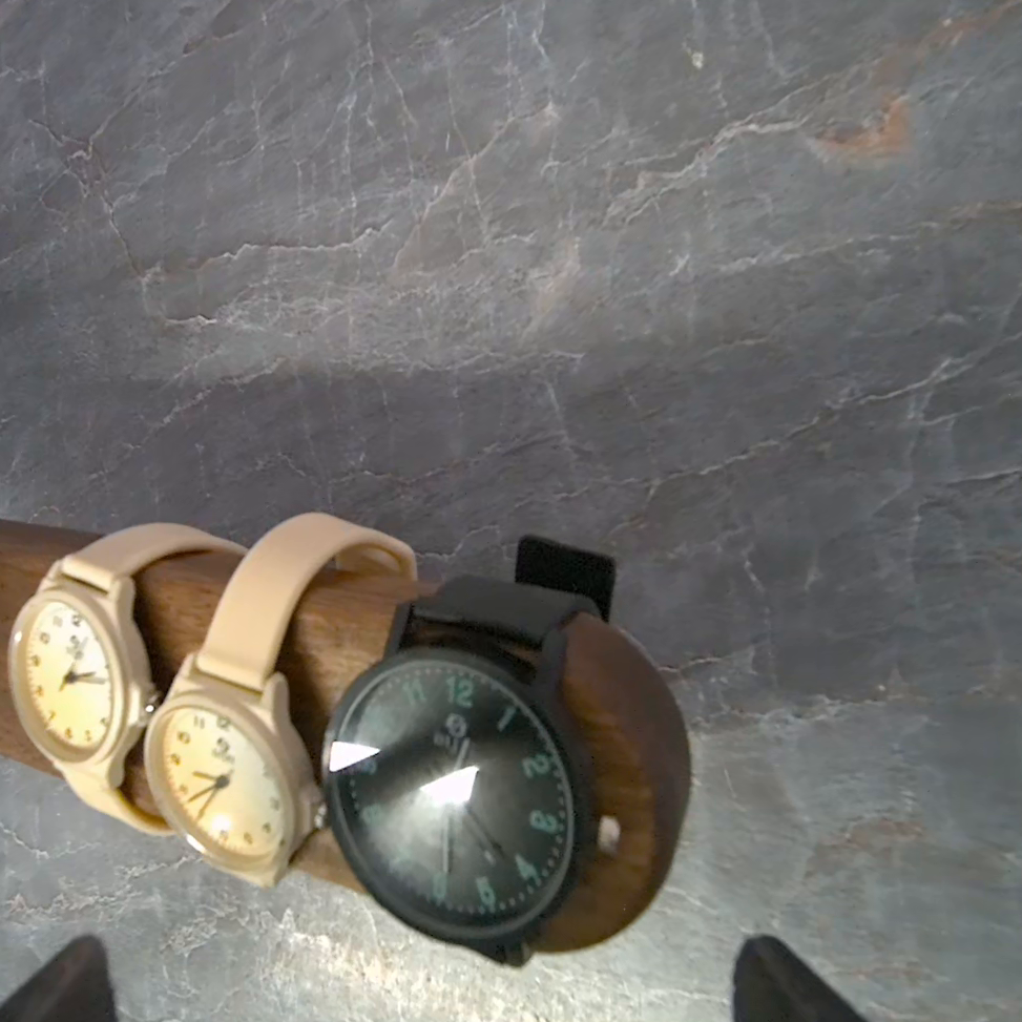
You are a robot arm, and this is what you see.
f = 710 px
The dark-dial watch near <457, 779>: how wide? Use a full sentence. Answer: Side to side, the width of the dark-dial watch near <457, 779> is about 3.9 cm.
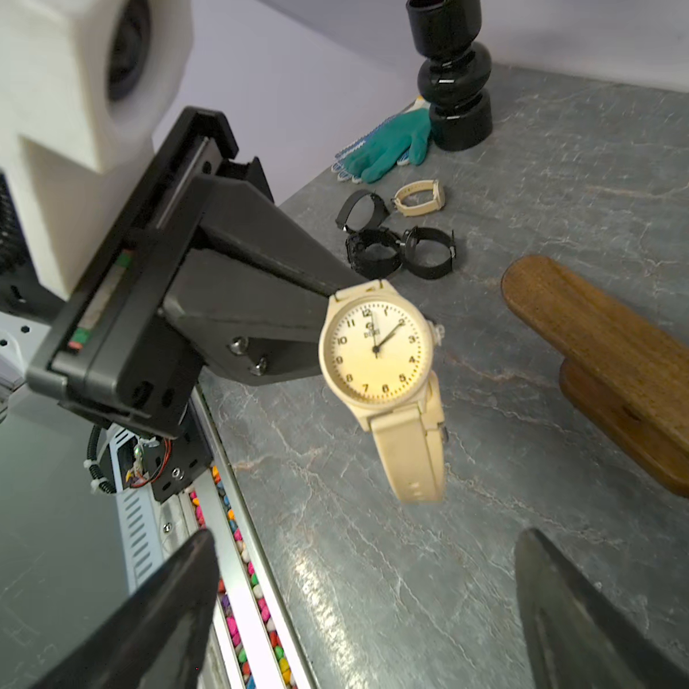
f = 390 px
The cream watch near <380, 340>: how wide? Use a full sentence. Answer: Side to side, the width of the cream watch near <380, 340> is about 2.8 cm.
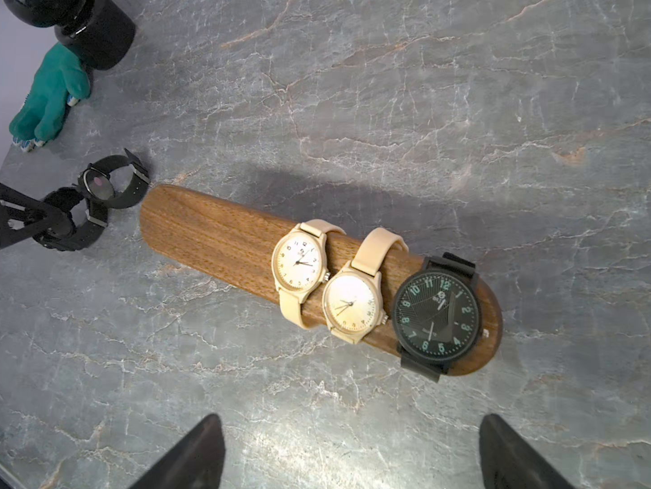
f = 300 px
The round black rubber-strapped watch near <437, 308>: how wide? Use a full sentence. Answer: Side to side, the width of the round black rubber-strapped watch near <437, 308> is about 3.9 cm.
